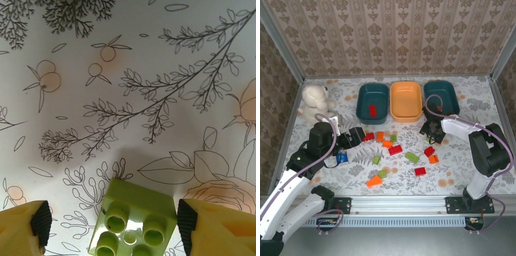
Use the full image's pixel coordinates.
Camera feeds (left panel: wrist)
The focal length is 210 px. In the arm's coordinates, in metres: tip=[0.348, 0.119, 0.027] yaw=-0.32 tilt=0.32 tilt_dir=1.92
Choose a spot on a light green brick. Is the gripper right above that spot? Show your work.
Light green brick: at (134, 224)
Where the gripper would land: (114, 209)
Gap right in the image ≈ 0.010 m
Gap up in the image ≈ -0.004 m
Image right, in the arm's axes = (cos(yaw), sin(yaw)) = (cos(-0.32), sin(-0.32)) = (0.949, -0.315)
Image up, in the arm's axes = (-sin(yaw), cos(yaw)) = (0.315, 0.949)
Move = gap right × image right + gap up × image up = 0.010 × (0.949, -0.315) + (-0.004) × (0.315, 0.949) = (0.008, -0.007) m
New position = tip + move = (0.348, 0.119) + (0.008, -0.007) = (0.356, 0.112) m
Length of the move = √(0.008² + (-0.007)²) = 0.011 m
Lined up (within 0.02 m)? 0.011 < 0.02, so yes
